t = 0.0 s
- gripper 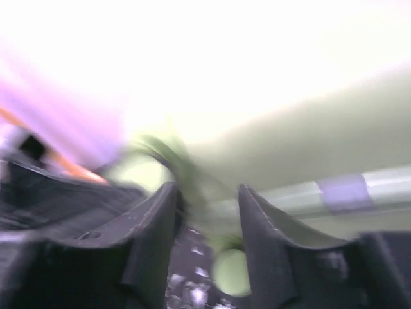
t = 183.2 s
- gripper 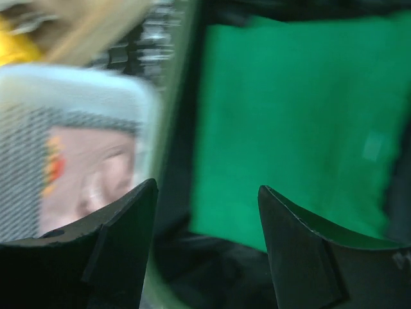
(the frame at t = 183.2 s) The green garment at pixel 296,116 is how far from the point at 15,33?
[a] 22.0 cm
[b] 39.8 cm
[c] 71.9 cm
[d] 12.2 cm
b

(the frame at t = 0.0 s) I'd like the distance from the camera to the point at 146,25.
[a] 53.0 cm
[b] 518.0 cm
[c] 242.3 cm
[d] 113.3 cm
a

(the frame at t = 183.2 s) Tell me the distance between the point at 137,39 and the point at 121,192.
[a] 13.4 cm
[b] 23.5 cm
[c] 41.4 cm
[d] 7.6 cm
b

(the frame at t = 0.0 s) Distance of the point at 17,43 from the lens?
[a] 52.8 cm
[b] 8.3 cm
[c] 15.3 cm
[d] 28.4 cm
a

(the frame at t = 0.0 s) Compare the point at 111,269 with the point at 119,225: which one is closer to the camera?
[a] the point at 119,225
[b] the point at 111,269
b

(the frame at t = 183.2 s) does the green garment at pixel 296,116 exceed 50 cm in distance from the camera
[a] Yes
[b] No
b

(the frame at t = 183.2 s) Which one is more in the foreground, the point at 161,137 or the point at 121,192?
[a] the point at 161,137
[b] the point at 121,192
a

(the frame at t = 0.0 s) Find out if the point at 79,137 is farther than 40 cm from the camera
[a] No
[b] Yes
b

